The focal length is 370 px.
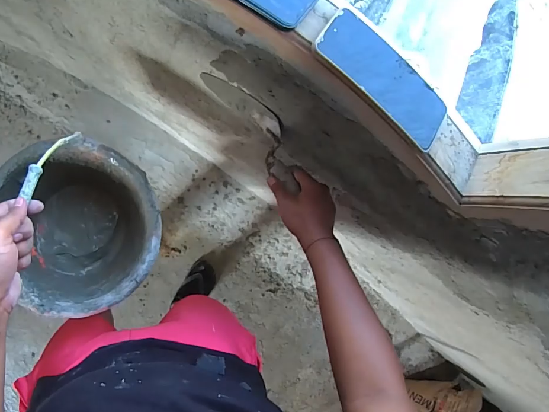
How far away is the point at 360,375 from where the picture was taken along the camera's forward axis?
1.337 ft

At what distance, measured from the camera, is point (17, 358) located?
1.069 m

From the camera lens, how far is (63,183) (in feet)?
2.074

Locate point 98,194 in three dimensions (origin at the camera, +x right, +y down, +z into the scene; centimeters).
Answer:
(-34.0, -3.0, 65.8)

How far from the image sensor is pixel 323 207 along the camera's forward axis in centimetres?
56.8

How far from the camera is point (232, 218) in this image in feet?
4.339

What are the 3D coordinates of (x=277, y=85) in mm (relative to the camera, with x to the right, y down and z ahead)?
(10, -158, 463)

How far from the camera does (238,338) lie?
57.8 centimetres

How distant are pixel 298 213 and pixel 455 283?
38.9cm

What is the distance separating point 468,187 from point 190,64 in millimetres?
440

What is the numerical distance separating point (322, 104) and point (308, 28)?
0.107 metres

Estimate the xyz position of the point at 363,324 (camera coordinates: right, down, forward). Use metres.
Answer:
(0.121, 0.146, 0.448)

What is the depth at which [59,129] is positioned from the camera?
1.142 meters

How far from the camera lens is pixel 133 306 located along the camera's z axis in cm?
122.3

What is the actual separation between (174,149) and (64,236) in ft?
2.113

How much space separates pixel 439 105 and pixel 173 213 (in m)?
1.070

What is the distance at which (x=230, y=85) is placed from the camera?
0.558 metres
